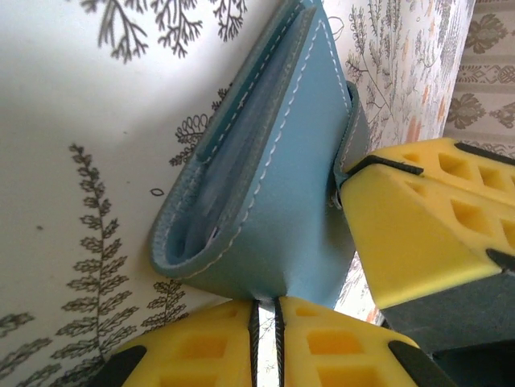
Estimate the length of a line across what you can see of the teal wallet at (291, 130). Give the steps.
Real size ≈ 7.2 cm
Edges: (233, 297), (329, 24)
Apparent size = sqrt((329 - 233)^2 + (297 - 24)^2) = 289 px
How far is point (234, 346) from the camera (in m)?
0.062
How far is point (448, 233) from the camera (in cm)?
7.5
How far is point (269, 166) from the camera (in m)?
0.066
